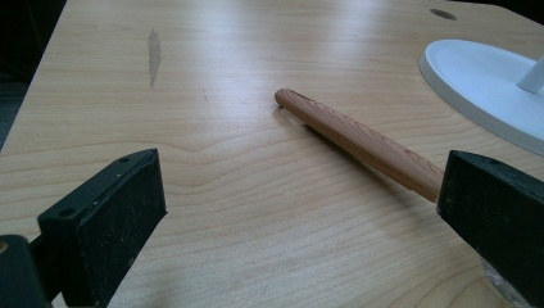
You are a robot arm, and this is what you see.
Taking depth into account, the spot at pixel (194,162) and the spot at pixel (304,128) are 7.7 centimeters apart.
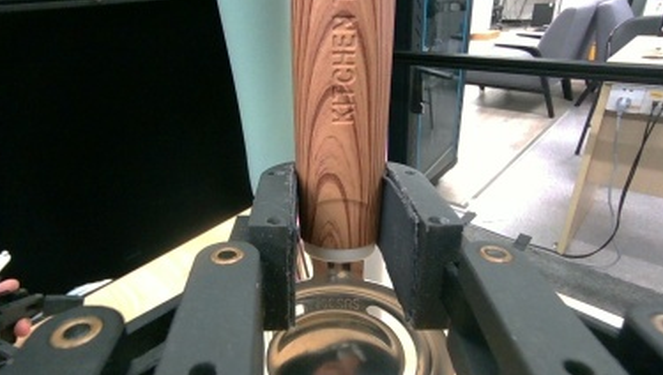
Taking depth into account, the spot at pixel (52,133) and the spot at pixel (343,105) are 115.1 centimeters apart.
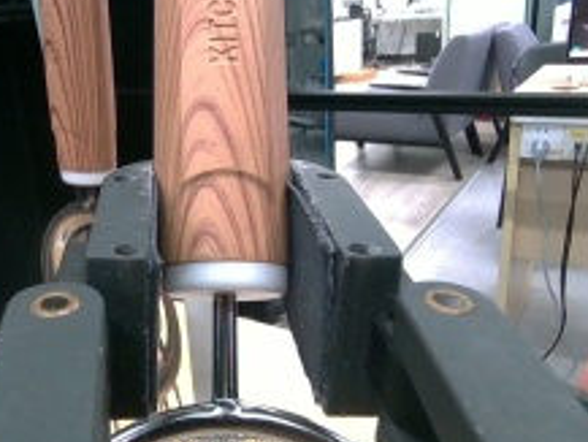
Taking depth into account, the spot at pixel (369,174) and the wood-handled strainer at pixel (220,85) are 334.3 centimeters apart.
